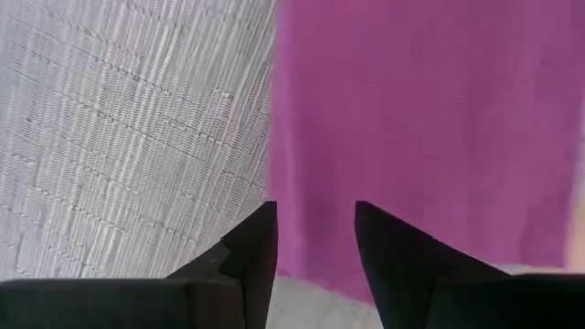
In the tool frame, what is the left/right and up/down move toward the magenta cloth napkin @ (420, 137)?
4.6 cm to the right / 2.2 cm up.

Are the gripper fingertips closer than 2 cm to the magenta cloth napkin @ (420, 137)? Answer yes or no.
No.

